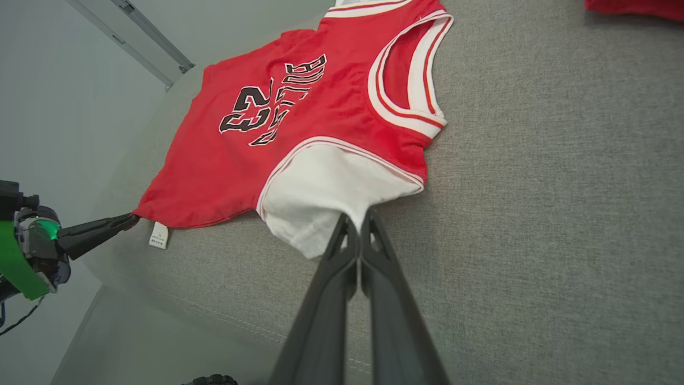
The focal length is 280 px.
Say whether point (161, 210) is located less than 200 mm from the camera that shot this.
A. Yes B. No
B
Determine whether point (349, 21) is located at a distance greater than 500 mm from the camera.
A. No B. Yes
A
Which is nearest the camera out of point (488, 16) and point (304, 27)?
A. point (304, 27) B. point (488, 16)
B
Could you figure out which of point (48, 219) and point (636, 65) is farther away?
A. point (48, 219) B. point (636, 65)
A
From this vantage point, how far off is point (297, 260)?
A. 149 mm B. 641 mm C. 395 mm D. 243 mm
D
